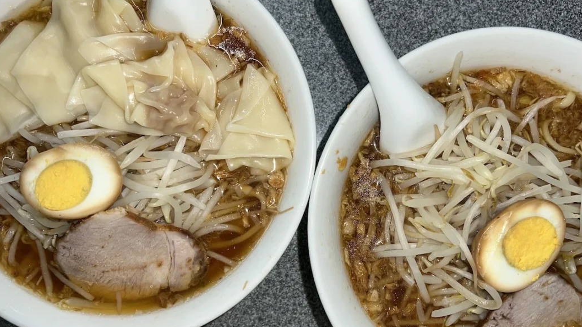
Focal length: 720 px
To pick up the halved boiled egg at (72, 181), how wide is it across?
[a] 28 mm
[b] 20 mm
[c] 14 mm
[d] 41 mm
[d] 41 mm
How wide is the egg yolk at (529, 243) from the gripper's point of view?
[a] 7 mm
[b] 30 mm
[c] 15 mm
[b] 30 mm
Need the sliced pork chashu at (129, 256)'s length.
[a] 172 mm
[b] 729 mm
[c] 354 mm
[d] 84 mm
[d] 84 mm
Find the true width of the sliced pork chashu at (129, 256).
[a] 82 mm
[b] 48 mm
[b] 48 mm
Work out how far the halved boiled egg at (72, 181) is from the camera's viewpoint.
[a] 383 mm
[b] 215 mm
[a] 383 mm
I want to know how far the sliced pork chashu at (129, 256) is from the camera.
[a] 823 mm
[b] 405 mm
[b] 405 mm
